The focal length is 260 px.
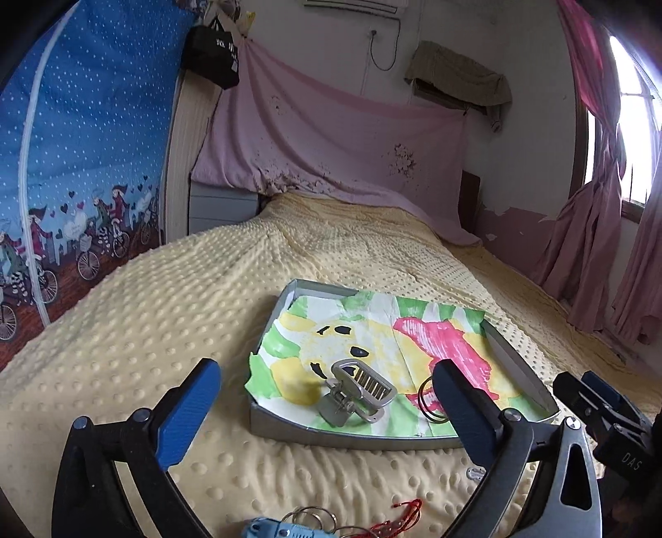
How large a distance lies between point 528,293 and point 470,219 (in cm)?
95.6

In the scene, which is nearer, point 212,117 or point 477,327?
point 477,327

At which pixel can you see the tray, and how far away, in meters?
(351, 439), 0.160 meters

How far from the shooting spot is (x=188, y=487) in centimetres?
11.0

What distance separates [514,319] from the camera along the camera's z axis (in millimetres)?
640

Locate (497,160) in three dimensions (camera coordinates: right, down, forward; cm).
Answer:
(123.7, -93.2, 137.5)

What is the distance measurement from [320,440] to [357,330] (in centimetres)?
19.1

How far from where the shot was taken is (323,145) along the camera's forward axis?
4.646ft

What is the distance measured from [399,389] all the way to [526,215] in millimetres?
1508

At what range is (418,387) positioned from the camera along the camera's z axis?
0.845 feet

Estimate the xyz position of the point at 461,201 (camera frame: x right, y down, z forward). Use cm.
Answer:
(97.1, -63.0, 159.5)

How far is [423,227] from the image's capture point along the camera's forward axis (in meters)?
1.242

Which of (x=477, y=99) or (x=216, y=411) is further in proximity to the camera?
(x=477, y=99)

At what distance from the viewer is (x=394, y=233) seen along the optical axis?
103.2cm

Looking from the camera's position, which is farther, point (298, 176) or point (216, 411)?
point (298, 176)

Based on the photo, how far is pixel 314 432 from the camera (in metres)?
0.155

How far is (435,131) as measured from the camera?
1441 mm

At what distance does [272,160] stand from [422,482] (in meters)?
1.467
